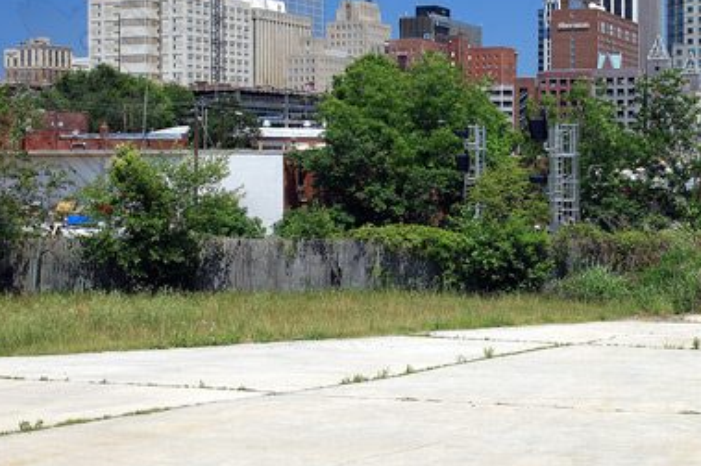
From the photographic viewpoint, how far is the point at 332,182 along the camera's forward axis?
179 feet

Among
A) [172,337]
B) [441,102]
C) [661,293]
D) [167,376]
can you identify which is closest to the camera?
[167,376]

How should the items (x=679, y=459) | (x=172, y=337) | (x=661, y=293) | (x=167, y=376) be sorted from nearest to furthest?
1. (x=679, y=459)
2. (x=167, y=376)
3. (x=172, y=337)
4. (x=661, y=293)

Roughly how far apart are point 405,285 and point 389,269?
2.56 feet

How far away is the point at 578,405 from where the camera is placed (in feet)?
42.5

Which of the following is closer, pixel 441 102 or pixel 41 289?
pixel 41 289

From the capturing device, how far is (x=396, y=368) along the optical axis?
1682 cm

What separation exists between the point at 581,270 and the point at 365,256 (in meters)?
6.90

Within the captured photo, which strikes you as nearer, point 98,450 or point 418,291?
point 98,450

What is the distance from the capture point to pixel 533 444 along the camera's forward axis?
34.1 feet

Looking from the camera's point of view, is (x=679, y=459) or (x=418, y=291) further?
(x=418, y=291)

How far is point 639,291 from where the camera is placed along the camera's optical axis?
102 ft

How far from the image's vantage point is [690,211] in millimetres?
50791

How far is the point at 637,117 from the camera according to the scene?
181ft

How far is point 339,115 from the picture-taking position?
5838cm

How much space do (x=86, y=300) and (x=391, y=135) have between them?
28882 mm

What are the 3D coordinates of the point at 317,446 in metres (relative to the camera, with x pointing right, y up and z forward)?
(-0.29, -2.00, 10.39)

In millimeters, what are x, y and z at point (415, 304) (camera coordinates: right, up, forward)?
(1753, -1880, 28887)

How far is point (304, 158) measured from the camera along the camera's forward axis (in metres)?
55.2

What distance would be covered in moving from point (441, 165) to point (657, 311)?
27.4 meters

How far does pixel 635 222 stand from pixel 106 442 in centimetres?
4073

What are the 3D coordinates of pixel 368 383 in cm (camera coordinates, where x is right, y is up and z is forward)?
(28, -206, 1511)

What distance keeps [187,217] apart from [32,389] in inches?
716
